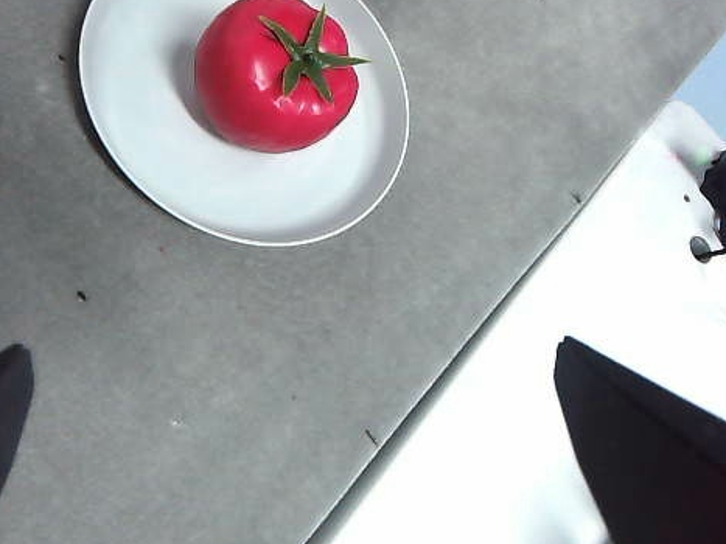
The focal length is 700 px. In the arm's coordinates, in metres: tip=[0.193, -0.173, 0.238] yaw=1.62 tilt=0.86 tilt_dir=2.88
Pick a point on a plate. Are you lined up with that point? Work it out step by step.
Plate: at (153, 128)
Going straight down, the gripper lands at: (131, 466)
Error right in the image: about -0.007 m (measured parallel to the ground, though from here the point appears right of the landing spot)
Error up in the image: about 0.161 m
Image right, in the arm's axes = (cos(yaw), sin(yaw)) = (cos(1.62), sin(1.62)) = (-0.049, 0.999)
Image up, in the arm's axes = (-sin(yaw), cos(yaw)) = (-0.999, -0.049)
Move = error right * image right + error up * image up = -0.007 * (-0.049, 0.999) + 0.161 * (-0.999, -0.049) = (-0.160, -0.015) m
Target = tip + move = (0.193, -0.173) + (-0.160, -0.015) = (0.033, -0.188) m
Distance to move = sqrt((-0.160)^2 + (-0.015)^2) = 0.161 m
Lined up (within 0.02 m)? 0.161 >= 0.02, so no
